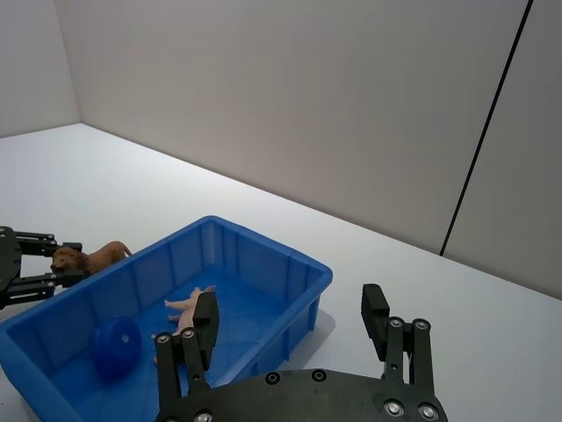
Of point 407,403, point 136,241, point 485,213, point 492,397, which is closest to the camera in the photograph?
point 407,403

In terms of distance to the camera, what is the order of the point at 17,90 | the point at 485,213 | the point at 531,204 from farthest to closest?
the point at 17,90, the point at 485,213, the point at 531,204

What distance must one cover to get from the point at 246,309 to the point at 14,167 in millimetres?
611

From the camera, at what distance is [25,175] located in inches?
26.01

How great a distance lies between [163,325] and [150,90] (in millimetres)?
555

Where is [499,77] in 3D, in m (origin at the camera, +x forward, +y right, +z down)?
(0.393, 0.252, -0.154)

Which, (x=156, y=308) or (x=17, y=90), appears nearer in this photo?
(x=156, y=308)

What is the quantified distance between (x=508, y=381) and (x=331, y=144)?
1.225ft

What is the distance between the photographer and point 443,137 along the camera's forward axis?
45.2cm

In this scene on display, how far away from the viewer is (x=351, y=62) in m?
0.481

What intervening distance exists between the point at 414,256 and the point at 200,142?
465mm

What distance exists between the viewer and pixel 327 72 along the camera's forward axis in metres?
0.507

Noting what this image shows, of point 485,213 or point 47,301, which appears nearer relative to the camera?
point 47,301

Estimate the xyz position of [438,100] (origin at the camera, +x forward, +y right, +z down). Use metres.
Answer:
(0.438, 0.203, -0.141)

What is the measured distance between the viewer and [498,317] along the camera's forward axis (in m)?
0.404

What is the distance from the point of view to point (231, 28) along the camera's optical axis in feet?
1.861

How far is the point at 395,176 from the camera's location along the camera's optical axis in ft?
1.671

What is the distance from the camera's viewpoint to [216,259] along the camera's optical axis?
447 mm

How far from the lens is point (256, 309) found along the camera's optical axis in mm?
393

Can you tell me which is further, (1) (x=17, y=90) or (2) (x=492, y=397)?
(1) (x=17, y=90)

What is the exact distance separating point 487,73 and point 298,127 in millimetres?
273

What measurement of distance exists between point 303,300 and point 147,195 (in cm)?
41.1

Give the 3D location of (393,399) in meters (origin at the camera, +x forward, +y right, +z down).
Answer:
(0.101, 0.034, 0.055)
